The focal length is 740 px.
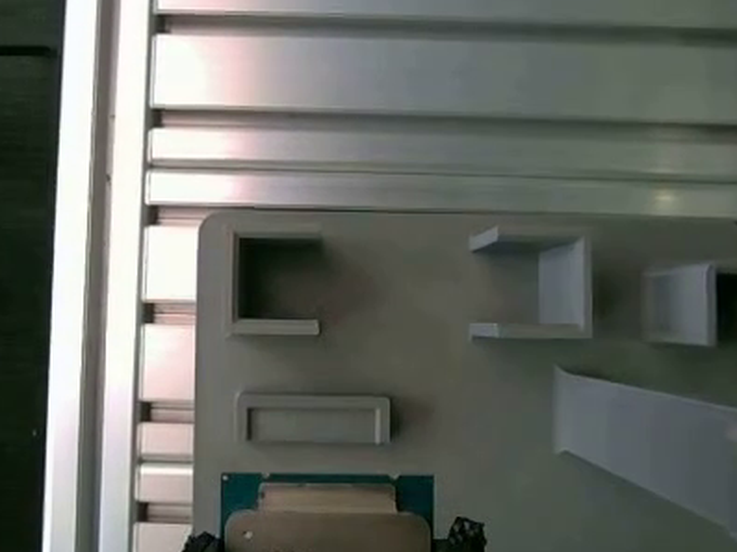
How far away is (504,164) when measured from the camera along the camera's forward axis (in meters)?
0.307

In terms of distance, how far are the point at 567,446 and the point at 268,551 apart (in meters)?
0.170

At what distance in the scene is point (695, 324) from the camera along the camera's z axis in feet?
0.887

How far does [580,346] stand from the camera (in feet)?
0.984

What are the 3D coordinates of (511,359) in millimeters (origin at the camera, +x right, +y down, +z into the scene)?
(55, 33, 296)

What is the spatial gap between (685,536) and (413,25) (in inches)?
9.06

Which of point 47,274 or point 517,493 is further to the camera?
point 47,274

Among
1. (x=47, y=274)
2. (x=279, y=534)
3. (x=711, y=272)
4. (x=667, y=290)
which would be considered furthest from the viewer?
(x=47, y=274)

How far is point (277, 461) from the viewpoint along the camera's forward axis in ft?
0.931

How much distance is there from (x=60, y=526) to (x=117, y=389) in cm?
6.0

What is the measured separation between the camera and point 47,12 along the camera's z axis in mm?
1104

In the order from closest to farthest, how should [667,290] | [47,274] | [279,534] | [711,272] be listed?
[279,534], [711,272], [667,290], [47,274]

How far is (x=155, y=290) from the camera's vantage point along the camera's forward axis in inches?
11.38

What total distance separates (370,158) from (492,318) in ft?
0.263

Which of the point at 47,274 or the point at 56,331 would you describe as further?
the point at 47,274

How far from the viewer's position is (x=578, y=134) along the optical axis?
311mm

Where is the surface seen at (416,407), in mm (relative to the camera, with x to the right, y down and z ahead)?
(18, 51, 292)

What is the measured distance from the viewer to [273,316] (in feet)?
0.948

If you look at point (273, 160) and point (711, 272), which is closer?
point (711, 272)

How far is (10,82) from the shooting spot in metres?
1.096

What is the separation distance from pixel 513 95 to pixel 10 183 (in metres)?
0.997

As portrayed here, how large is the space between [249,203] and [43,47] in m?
0.980

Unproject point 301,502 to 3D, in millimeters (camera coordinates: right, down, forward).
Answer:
(-14, 49, 157)
